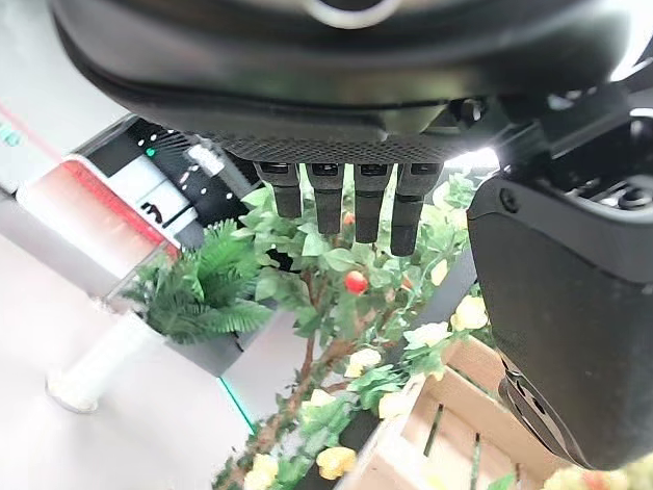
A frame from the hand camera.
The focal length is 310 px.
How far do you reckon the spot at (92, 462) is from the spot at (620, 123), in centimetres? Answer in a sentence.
The direct distance between the spot at (92, 462) and the spot at (620, 123) works out to 163.2 centimetres.

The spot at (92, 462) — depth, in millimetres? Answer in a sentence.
Relative to the camera, the spot at (92, 462) sits at a depth of 1147 millimetres.

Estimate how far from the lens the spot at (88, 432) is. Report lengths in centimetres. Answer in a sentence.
The range from the camera to the spot at (88, 432) is 126.8 centimetres.

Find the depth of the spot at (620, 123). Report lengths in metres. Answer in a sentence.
The camera sees the spot at (620, 123) at a depth of 0.048 metres.

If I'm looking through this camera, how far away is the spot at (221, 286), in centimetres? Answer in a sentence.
The spot at (221, 286) appears at a camera distance of 135.9 centimetres.

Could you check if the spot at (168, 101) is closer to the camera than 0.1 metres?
Yep

